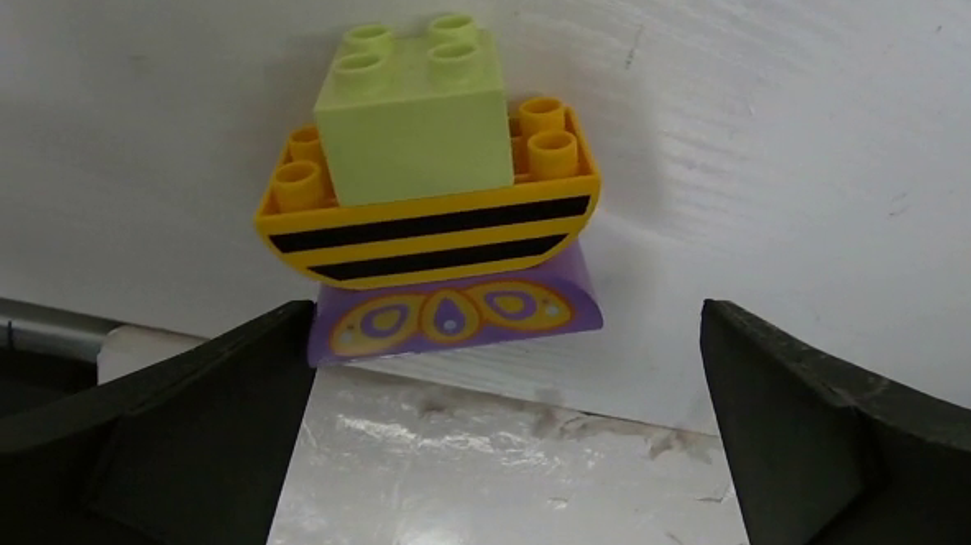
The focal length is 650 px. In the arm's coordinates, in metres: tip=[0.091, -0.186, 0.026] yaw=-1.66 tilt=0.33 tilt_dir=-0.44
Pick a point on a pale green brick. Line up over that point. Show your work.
Pale green brick: pixel (411, 110)
Where the gripper would land: (499, 269)
Gap right in the image ≈ -0.014 m
Gap up in the image ≈ 0.057 m
Image right, in the arm's axes = (cos(yaw), sin(yaw)) = (cos(-1.66), sin(-1.66)) = (-0.089, -0.996)
Image up, in the arm's axes = (-sin(yaw), cos(yaw)) = (0.996, -0.089)
Move = gap right × image right + gap up × image up = -0.014 × (-0.089, -0.996) + 0.057 × (0.996, -0.089) = (0.058, 0.009) m
Target = tip + move = (0.091, -0.186) + (0.058, 0.009) = (0.149, -0.177) m
Distance to move = √(0.058² + 0.009²) = 0.059 m
Lined up already (within 0.02 m)? 0.059 ≥ 0.02, so no
